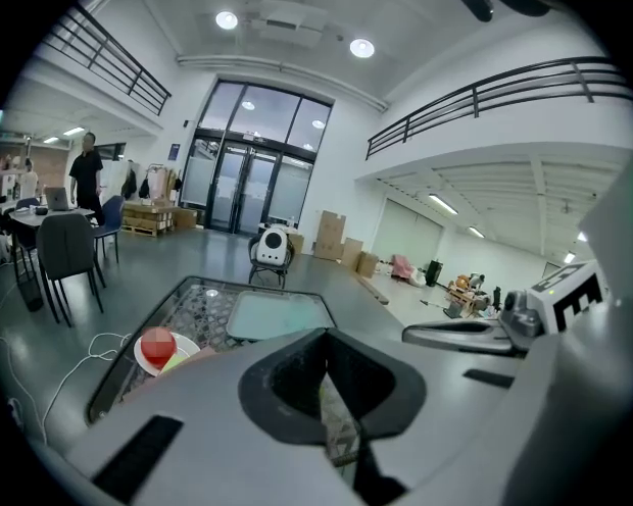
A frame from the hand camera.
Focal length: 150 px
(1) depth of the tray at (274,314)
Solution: 0.51 meters
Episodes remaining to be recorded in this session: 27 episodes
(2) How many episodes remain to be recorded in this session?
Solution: 27 episodes
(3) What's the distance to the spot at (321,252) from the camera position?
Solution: 4.09 meters
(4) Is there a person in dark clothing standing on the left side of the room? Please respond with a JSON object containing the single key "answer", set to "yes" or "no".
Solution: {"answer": "yes"}
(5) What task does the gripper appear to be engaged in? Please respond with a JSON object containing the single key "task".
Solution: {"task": "handling items on a low table"}
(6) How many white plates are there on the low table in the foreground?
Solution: One plate
